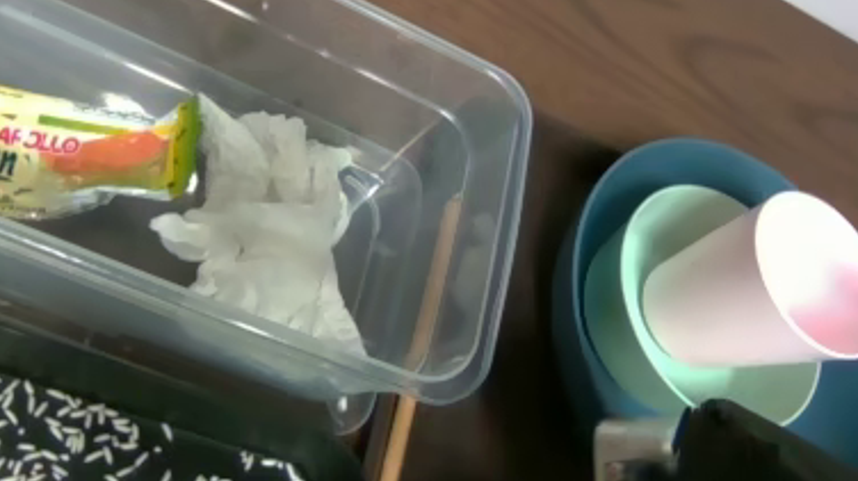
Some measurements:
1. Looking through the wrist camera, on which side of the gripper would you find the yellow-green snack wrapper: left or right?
left
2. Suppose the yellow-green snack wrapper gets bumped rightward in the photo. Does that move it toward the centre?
yes
